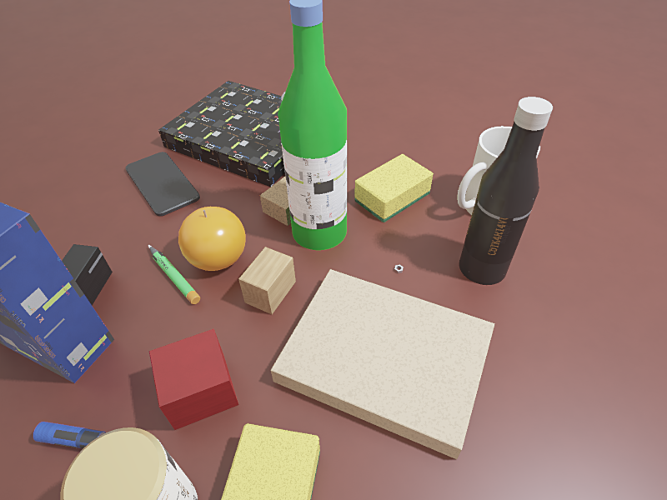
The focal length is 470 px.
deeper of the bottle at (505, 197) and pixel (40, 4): pixel (40, 4)
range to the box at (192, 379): 0.450 metres
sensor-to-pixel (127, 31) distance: 1.123 metres
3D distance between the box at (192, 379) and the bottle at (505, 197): 0.361 metres
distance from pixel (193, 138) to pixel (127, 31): 0.568 metres
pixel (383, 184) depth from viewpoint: 0.663 metres
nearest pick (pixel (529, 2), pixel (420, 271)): pixel (420, 271)
